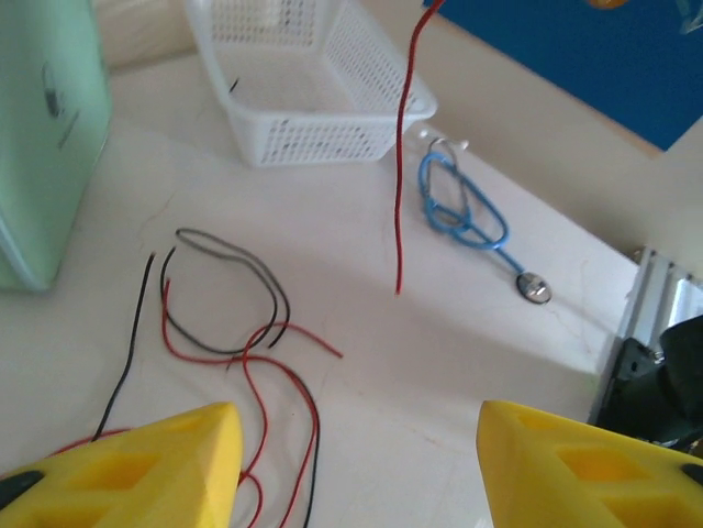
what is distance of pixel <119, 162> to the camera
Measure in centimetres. 48.0
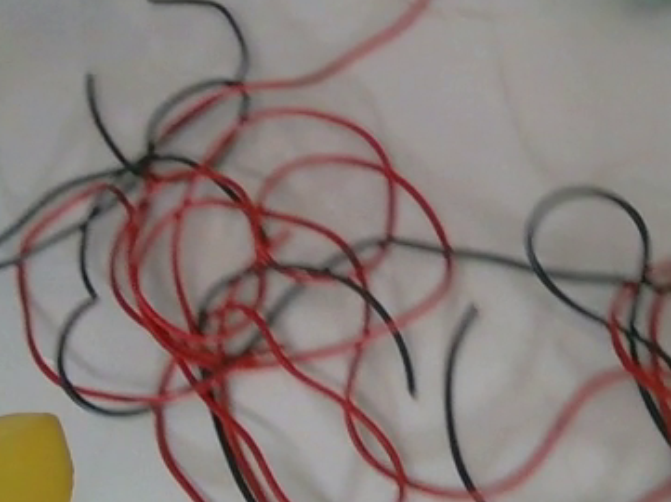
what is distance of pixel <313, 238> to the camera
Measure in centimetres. 34.4
